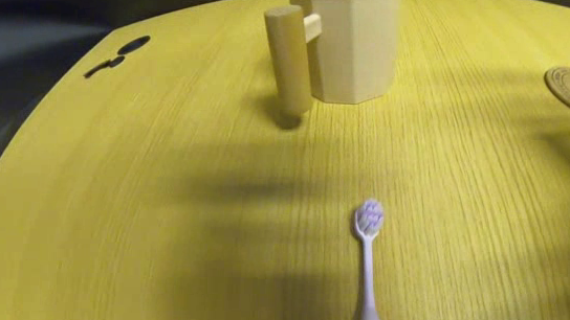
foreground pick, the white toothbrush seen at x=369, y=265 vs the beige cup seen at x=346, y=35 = white toothbrush
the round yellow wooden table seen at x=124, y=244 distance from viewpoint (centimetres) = 20.0
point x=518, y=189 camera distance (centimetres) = 16.8
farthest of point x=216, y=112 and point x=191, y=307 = point x=216, y=112
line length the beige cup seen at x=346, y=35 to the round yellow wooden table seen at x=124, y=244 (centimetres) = 21.0
